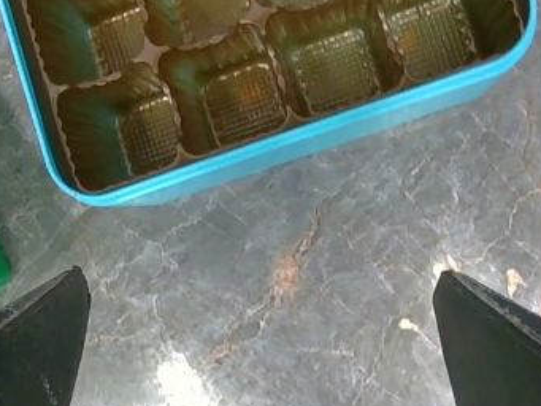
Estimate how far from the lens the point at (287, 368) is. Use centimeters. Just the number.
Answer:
27.4
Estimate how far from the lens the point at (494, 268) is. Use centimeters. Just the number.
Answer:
26.3
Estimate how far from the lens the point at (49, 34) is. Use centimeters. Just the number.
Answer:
25.0
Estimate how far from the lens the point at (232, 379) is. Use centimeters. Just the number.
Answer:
27.8
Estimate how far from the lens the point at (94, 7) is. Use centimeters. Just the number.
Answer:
27.3
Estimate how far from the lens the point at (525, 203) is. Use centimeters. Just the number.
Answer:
26.1
